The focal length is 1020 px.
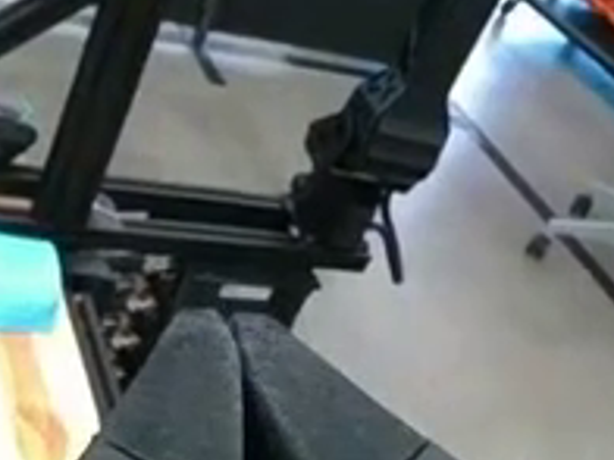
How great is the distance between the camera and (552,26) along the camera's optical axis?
404.1 cm

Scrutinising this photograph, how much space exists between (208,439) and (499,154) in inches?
127.26

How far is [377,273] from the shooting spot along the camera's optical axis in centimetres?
240.0

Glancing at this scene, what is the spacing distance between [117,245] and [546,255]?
217.4 centimetres

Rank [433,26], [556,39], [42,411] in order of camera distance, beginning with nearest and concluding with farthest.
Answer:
[42,411] → [433,26] → [556,39]

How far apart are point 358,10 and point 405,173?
2527 millimetres

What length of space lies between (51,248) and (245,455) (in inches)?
25.06

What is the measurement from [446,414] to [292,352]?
2.031 meters

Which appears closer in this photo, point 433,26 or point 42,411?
point 42,411

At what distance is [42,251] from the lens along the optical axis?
2.257 ft

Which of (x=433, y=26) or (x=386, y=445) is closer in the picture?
(x=386, y=445)

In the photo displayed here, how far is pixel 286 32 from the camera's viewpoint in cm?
323.4

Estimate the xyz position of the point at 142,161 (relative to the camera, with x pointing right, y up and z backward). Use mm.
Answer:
(-397, 165, -2400)

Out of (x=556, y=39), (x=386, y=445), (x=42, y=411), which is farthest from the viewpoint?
(x=556, y=39)

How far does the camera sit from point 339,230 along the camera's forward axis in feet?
2.844

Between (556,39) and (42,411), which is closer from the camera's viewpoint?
(42,411)

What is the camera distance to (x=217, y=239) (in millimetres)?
823

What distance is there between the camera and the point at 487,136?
332.0 cm

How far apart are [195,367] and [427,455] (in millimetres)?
23

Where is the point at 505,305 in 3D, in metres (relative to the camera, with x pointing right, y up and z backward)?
(0.461, -0.177, -2.531)

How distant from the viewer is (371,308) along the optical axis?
228.1 cm

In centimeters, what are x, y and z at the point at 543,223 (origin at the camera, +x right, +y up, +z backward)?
(64.3, 2.0, -296.2)

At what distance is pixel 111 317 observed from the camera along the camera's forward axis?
81.6 cm
